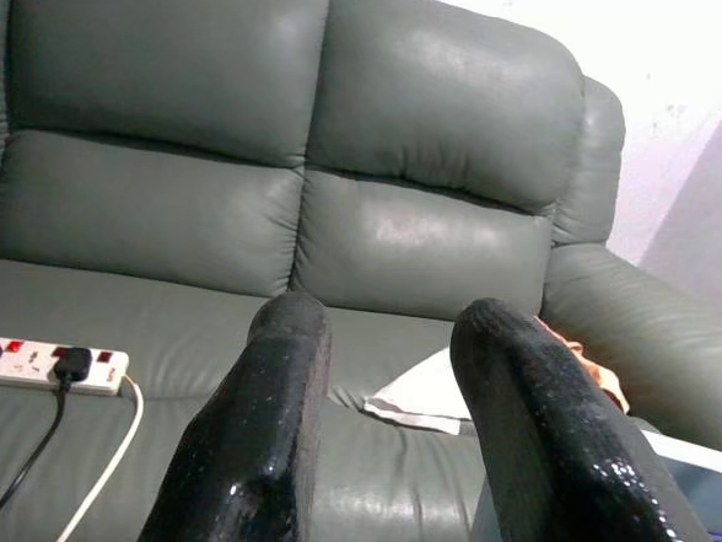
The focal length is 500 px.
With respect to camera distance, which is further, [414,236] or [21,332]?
[414,236]

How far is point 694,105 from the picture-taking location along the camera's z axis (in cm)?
127.8

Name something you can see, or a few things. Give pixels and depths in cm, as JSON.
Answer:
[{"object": "power strip", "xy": [37, 360], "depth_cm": 59.7}]

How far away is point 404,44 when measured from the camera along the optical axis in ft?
2.901

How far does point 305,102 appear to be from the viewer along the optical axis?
0.891m

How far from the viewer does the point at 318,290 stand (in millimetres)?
913

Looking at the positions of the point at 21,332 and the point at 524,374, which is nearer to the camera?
the point at 524,374

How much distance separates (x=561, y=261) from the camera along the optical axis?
3.387 ft

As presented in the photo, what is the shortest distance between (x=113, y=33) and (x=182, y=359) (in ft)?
1.863

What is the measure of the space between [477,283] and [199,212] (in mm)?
526

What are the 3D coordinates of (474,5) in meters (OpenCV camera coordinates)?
(0.255, -0.593, 1.121)

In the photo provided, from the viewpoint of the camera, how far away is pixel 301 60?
0.876 metres

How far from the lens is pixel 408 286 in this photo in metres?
0.925

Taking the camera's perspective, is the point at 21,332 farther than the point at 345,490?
Yes

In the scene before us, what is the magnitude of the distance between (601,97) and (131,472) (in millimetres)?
1121

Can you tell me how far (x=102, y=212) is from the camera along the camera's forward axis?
85.2 centimetres

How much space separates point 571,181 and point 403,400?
2.061ft

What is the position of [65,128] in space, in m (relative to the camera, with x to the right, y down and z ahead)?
(-0.518, -0.250, 0.873)
